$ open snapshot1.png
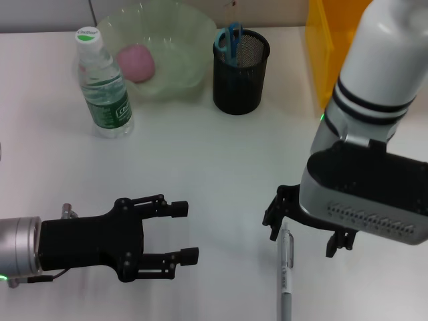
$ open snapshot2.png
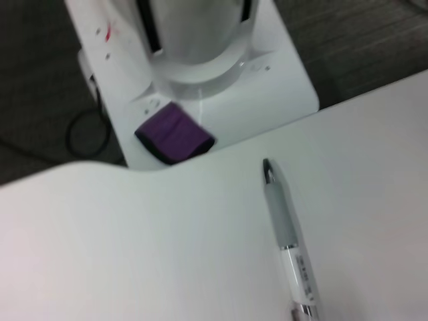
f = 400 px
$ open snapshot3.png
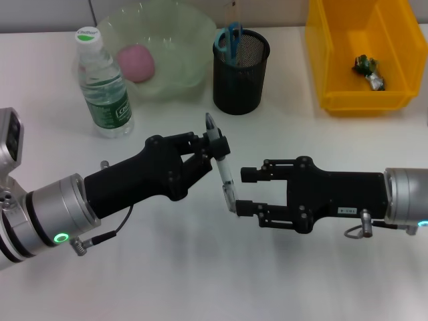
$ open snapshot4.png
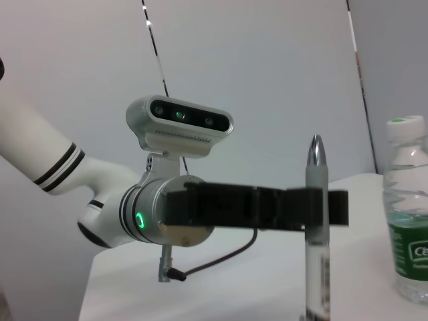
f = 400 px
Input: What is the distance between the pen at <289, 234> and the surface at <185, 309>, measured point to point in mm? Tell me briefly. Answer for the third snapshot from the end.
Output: 75 millimetres or so.
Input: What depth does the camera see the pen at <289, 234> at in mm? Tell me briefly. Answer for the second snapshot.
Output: About 238 millimetres from the camera.
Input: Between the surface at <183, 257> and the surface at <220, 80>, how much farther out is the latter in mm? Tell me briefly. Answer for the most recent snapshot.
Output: Something like 147 millimetres.
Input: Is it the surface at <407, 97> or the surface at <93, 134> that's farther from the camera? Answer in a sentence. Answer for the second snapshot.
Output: I'd go with the surface at <93, 134>.
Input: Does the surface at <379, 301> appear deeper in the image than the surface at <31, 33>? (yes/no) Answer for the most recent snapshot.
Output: no
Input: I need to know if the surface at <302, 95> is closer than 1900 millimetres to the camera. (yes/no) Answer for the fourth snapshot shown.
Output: yes
